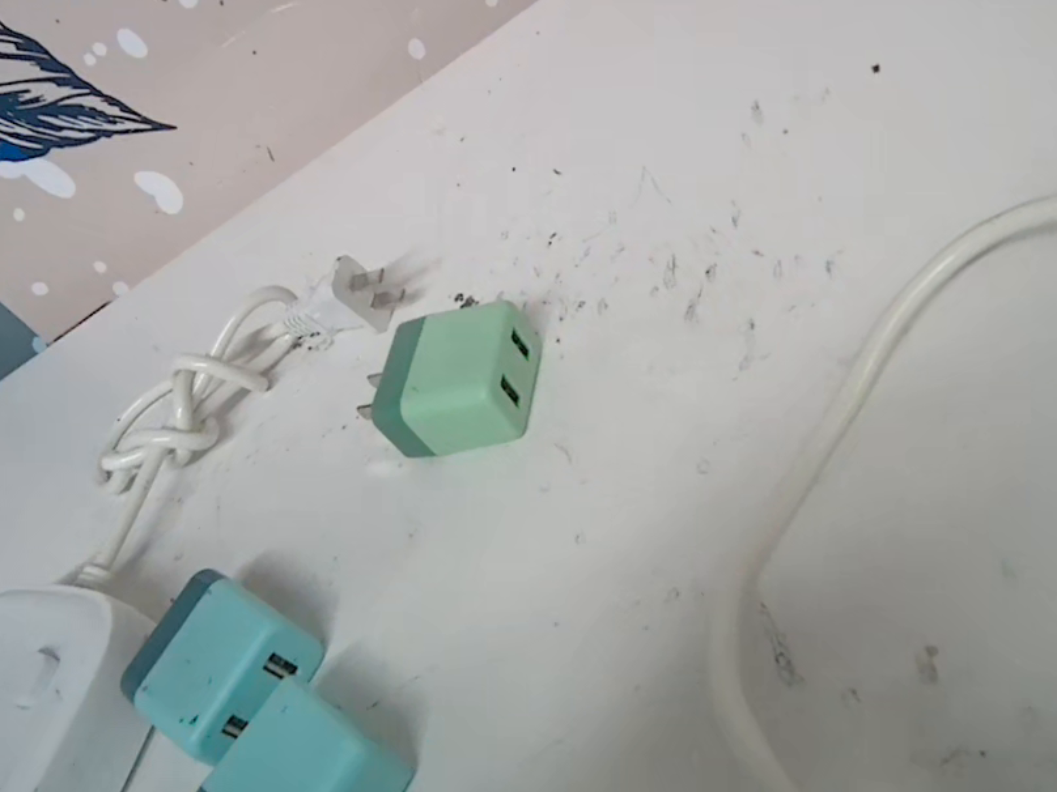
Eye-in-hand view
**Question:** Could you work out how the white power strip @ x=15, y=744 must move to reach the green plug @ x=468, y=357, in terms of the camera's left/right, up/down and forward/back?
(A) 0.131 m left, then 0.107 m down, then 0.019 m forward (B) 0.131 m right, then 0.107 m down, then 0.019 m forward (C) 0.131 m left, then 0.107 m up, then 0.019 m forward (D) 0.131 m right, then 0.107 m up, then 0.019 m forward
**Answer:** D

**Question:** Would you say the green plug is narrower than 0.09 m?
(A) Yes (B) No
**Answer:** A

